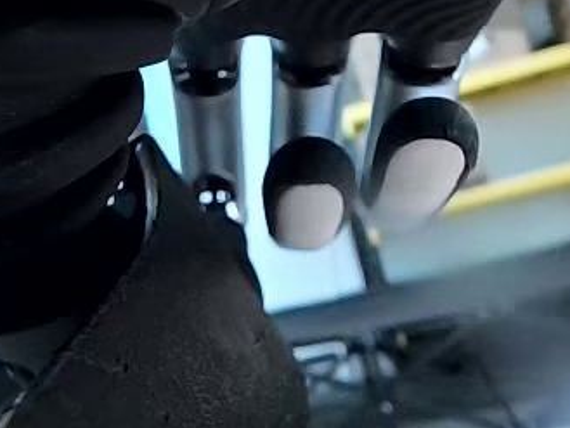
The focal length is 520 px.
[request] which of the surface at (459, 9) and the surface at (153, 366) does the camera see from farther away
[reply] surface at (459, 9)
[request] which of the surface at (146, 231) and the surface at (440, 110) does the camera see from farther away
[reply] surface at (440, 110)
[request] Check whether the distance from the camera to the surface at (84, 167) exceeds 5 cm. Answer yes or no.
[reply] Yes
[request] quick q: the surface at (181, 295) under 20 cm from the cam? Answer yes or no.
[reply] Yes
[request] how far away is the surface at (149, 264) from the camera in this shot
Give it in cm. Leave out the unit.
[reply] 7.0
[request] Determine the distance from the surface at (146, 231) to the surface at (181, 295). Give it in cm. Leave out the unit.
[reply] 1.2
